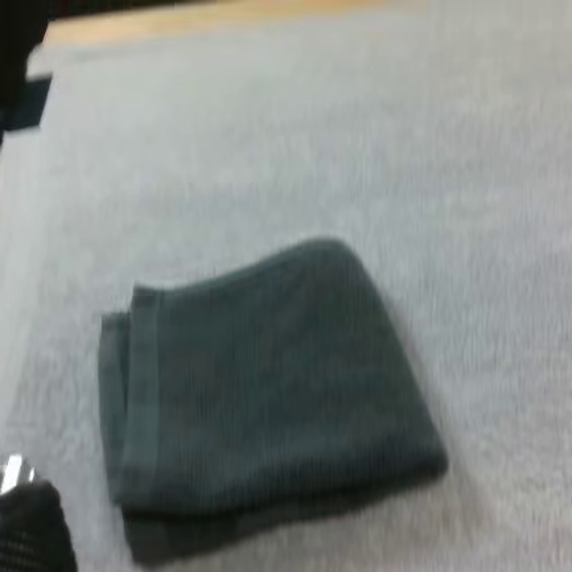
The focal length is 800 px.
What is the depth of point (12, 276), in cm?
45.3
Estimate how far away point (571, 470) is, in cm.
32.9
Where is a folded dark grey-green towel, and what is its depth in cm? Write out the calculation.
Position in the image: (266, 398)
Edges: (99, 407), (405, 352)
Apparent span = sqrt((405 - 99)^2 + (407 - 352)^2) = 311 px
True span ≈ 14.0 cm
Distance from the camera = focal length * true span / apparent span = 800 * 14.0 / 311 = 36.0 cm
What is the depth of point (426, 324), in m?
0.392
